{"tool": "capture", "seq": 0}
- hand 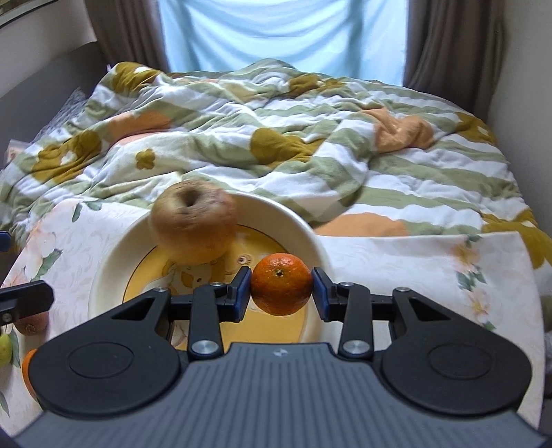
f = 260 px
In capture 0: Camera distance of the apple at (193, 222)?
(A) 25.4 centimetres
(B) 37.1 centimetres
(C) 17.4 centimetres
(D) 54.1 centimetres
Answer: C
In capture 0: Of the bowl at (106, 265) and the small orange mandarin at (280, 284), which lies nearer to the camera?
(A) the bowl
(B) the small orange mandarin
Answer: B
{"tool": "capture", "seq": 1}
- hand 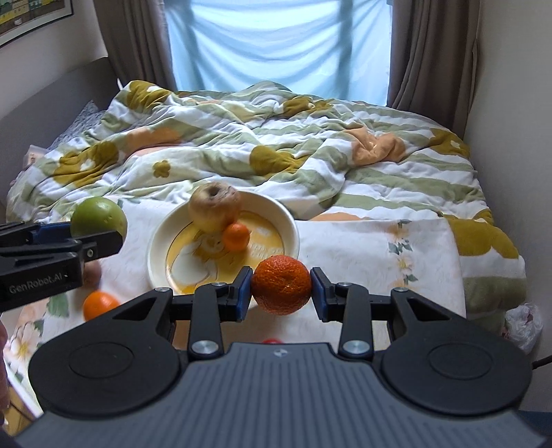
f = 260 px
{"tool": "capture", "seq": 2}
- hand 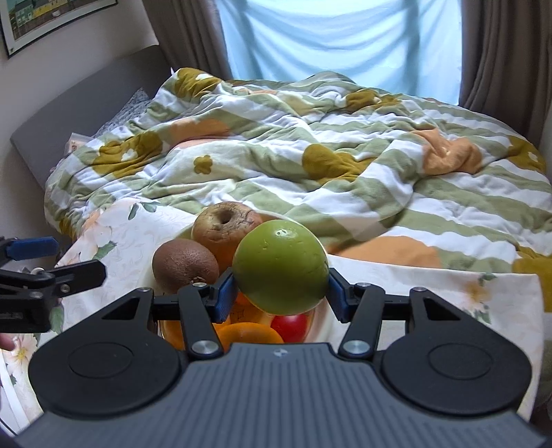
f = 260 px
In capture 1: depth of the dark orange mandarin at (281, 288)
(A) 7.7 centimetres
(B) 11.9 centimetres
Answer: B
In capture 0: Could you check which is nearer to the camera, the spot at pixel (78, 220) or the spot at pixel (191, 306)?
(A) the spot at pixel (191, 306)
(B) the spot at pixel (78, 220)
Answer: A
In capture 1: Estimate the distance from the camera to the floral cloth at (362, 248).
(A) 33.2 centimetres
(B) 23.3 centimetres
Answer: A
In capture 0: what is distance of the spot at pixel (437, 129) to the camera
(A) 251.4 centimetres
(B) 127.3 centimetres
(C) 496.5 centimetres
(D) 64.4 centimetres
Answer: D
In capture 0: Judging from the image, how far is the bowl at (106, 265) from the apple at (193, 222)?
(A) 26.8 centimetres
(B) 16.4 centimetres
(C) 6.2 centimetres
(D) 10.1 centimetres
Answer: D
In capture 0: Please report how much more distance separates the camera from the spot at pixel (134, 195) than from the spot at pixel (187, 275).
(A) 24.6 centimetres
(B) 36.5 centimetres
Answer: B
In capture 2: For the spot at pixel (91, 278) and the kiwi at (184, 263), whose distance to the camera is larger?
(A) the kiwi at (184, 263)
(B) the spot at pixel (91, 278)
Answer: A
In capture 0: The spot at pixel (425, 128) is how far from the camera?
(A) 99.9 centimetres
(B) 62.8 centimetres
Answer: B
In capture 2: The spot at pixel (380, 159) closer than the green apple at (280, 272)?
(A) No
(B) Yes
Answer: A
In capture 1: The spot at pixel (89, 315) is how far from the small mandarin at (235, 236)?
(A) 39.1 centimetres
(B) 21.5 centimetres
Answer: B
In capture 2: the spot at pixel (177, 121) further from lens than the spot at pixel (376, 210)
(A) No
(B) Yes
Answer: B
